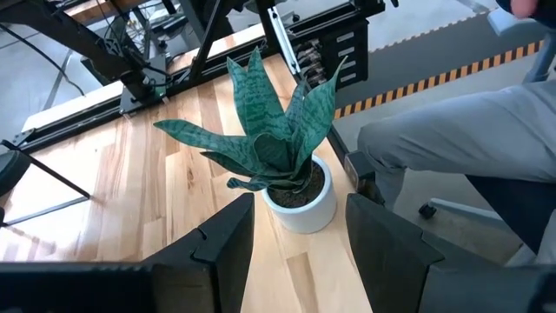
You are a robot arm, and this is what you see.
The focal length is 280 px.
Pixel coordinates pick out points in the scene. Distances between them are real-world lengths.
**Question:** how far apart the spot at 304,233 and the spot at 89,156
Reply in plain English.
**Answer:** The spot at 89,156 lies at a distance from the spot at 304,233 of about 22.1 inches.

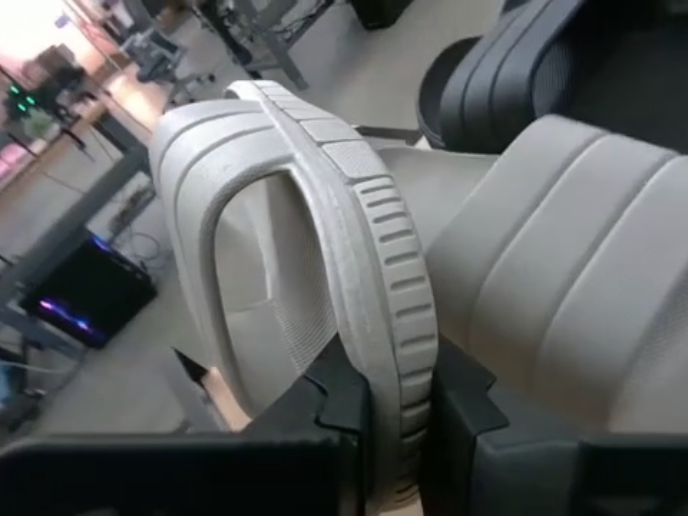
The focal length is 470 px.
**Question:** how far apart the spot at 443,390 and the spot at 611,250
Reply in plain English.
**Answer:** The spot at 611,250 lies at a distance from the spot at 443,390 of about 3.7 inches.

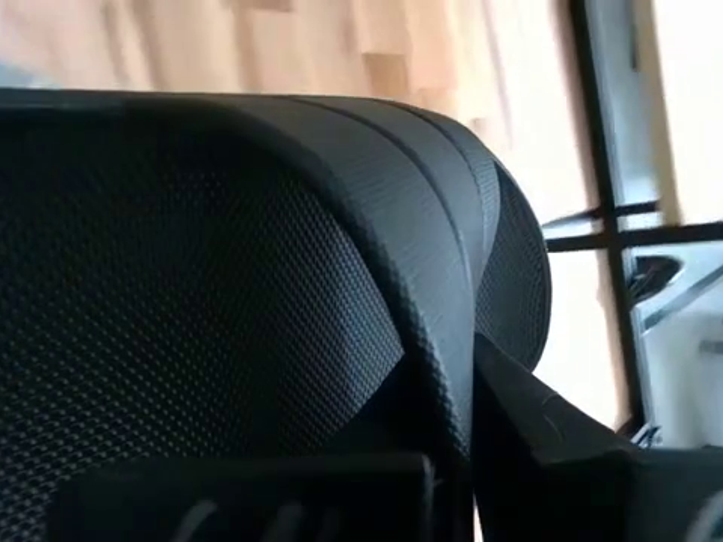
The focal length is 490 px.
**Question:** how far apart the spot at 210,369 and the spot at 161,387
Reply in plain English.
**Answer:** The spot at 161,387 lies at a distance from the spot at 210,369 of about 0.4 inches.

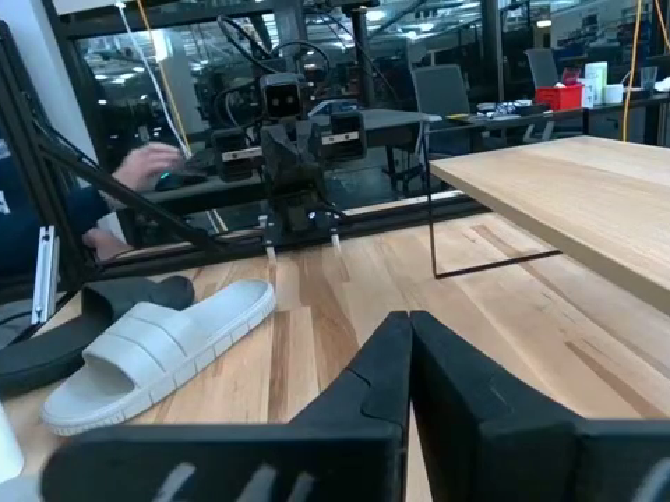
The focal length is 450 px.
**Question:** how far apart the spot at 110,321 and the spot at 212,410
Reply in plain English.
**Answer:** The spot at 212,410 lies at a distance from the spot at 110,321 of about 8.2 inches.

